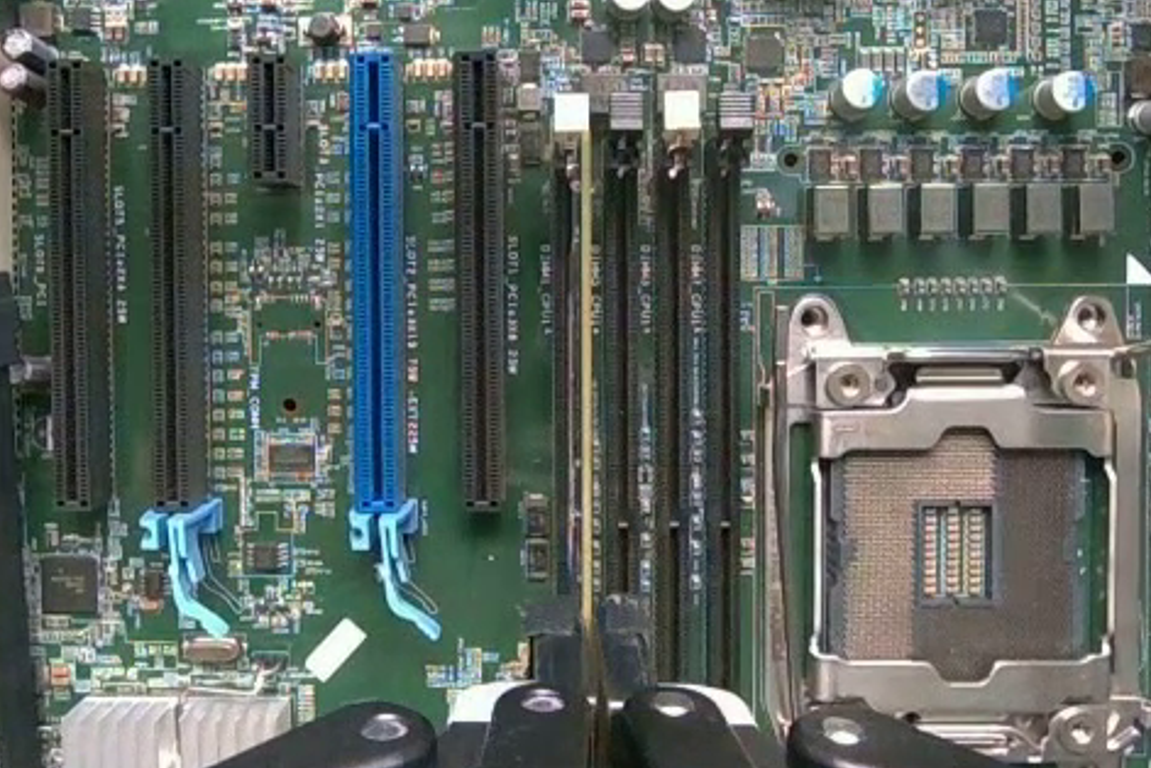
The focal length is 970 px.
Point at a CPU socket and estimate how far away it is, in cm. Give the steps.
Pixel: (964, 483)
Edges: (766, 544), (1142, 544)
Size in the image = 1142 − 766 = 376 px
True size ≈ 7.7 cm
Depth = focal length × true size / size in the image = 970 × 7.7 / 376 = 19.9 cm
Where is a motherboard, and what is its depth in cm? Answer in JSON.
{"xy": [497, 243], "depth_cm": 19.5}
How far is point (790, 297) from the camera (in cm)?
19.7
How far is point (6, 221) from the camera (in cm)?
19.6
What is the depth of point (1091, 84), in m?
0.189
